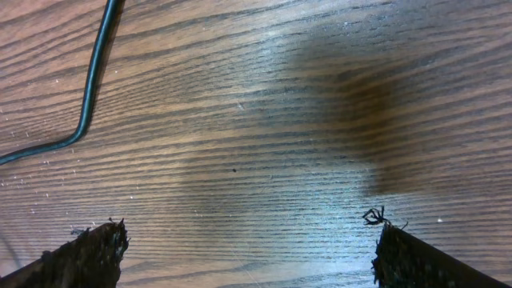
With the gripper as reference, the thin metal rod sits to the left.
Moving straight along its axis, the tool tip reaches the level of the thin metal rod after 7.4 cm.
